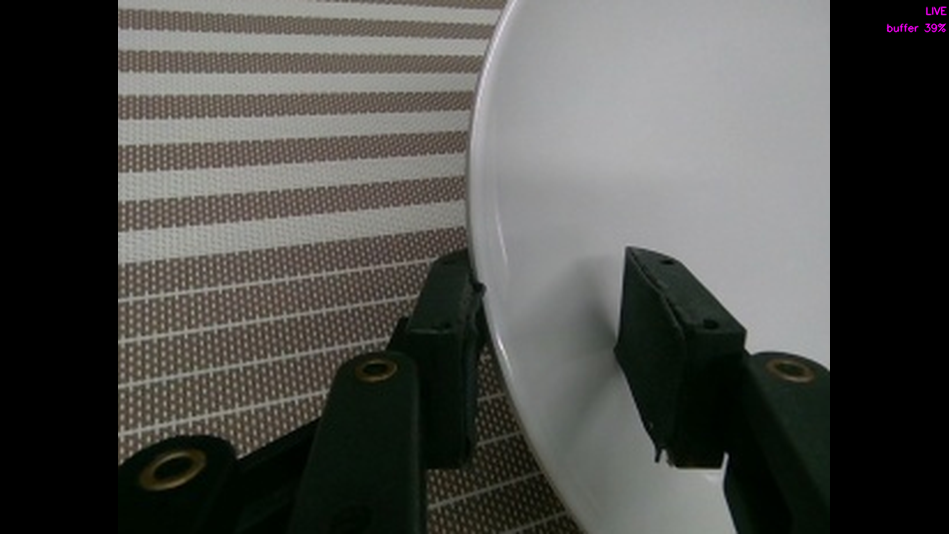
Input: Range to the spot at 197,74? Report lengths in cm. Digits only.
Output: 19.3
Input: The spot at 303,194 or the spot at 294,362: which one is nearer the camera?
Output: spot at 294,362
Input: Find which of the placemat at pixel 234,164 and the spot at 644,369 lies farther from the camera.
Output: placemat at pixel 234,164
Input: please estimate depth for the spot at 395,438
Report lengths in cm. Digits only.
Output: 5.8
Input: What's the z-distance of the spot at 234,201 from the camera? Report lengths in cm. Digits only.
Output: 17.2
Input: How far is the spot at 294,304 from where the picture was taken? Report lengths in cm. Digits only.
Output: 16.0
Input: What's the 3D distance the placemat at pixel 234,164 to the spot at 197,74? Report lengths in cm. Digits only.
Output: 4.3
